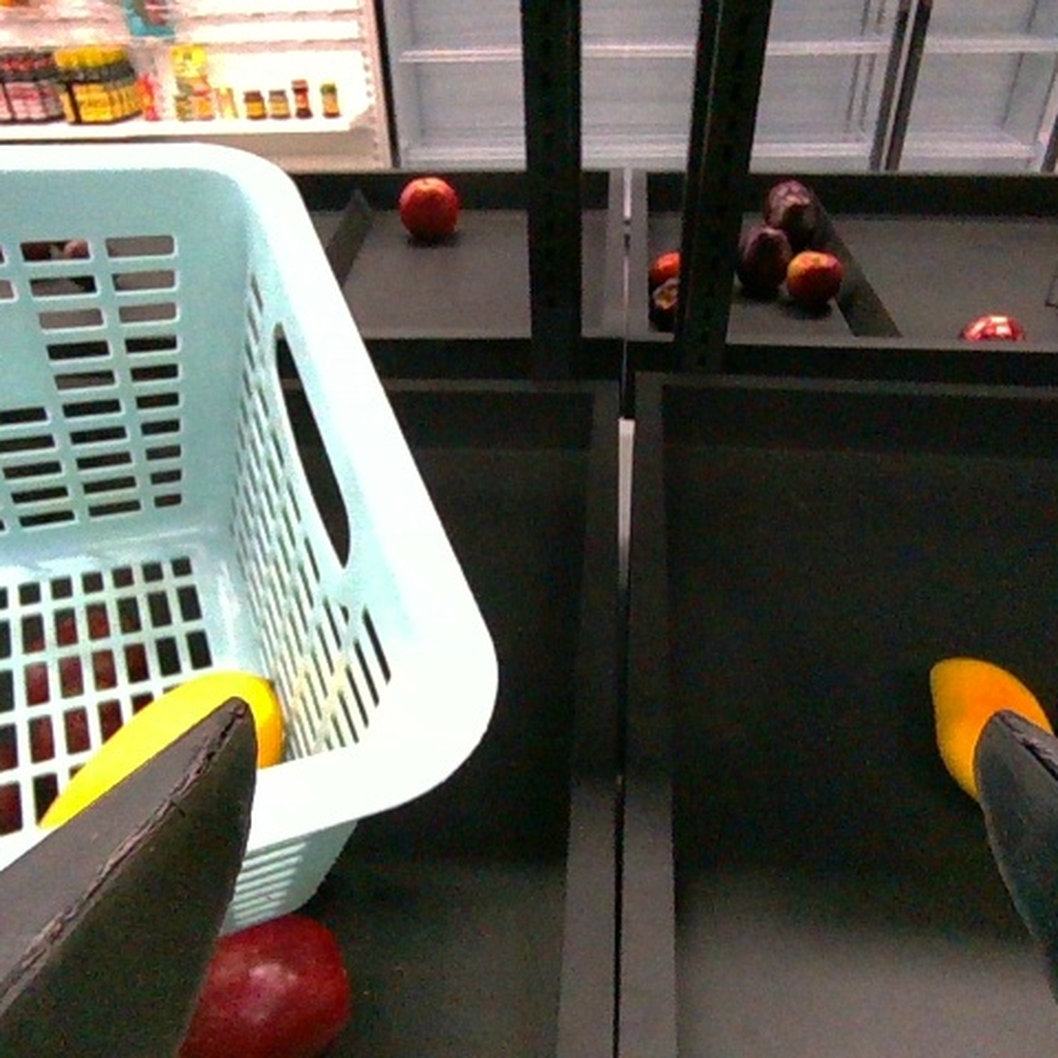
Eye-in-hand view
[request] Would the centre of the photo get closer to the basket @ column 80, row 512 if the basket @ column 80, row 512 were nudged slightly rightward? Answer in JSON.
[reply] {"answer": "yes"}
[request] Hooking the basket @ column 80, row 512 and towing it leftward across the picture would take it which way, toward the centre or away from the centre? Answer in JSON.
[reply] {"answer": "away from the centre"}
